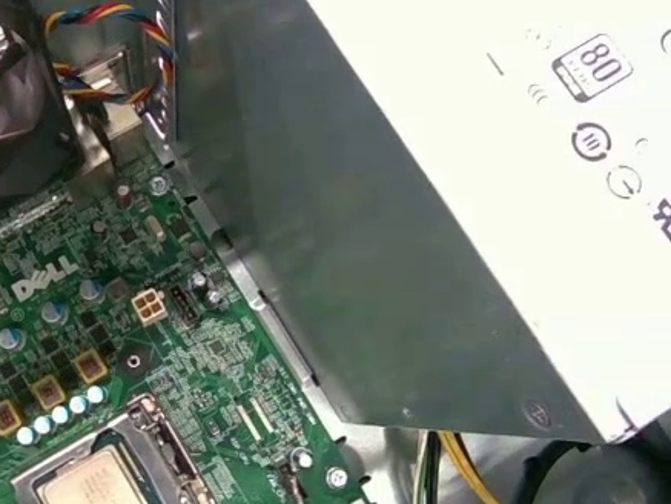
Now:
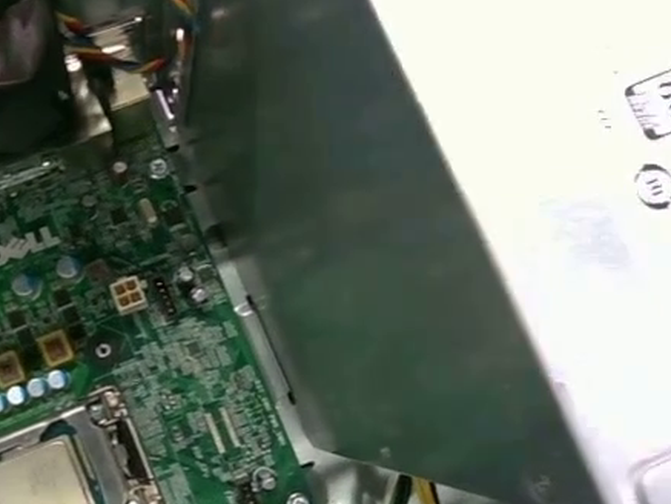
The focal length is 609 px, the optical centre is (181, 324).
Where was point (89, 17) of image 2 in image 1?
[77, 60]
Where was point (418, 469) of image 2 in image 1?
[436, 423]
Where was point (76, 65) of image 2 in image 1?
[70, 104]
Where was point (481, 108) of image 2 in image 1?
[431, 99]
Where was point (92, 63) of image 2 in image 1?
[85, 101]
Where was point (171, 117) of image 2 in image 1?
[163, 136]
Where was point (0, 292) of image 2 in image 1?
[31, 322]
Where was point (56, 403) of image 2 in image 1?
[97, 416]
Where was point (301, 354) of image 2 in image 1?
[317, 336]
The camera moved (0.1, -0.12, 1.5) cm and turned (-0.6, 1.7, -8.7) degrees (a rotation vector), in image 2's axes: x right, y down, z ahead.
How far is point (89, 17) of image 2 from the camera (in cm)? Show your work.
Match in image 1: (77, 60)
Lens distortion: small
With the camera's turn undone = (77, 60) rotated by (0.6, -1.7, 8.7) degrees = (100, 37)
Shift in y = 37 - 17 = 20 px
Pixels from centre = 37 - 324 = -287 px
Depth = (focal length × move down - pixels from centre × move ahead) / shift = (609 × (-0.12) - (-287) × 1.5) / 20 = (-73.08 - (-430.5)) / 20 = 357.42 / 20 = 17.9 cm
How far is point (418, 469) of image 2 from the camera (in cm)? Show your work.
Match in image 1: (436, 423)
Lens distortion: small
With the camera's turn undone = (436, 423) rotated by (0.6, -1.7, 8.7) degrees = (398, 451)
Shift in x = 398 - 418 = -20 px
Pixels from centre = 398 - 181 = 217 px
Depth = (focal length × move right - pixels from centre × move ahead) / shift = (609 × 0.1 - 217 × 1.5) / (-20) = (60.9 - 325.5) / (-20) = -264.6 / (-20) = 13.2 cm
